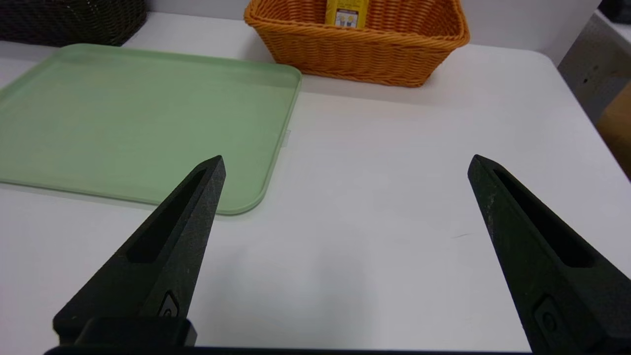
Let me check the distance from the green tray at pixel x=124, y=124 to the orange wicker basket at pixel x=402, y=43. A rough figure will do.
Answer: 35 cm.
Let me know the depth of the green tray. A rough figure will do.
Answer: 39 cm.
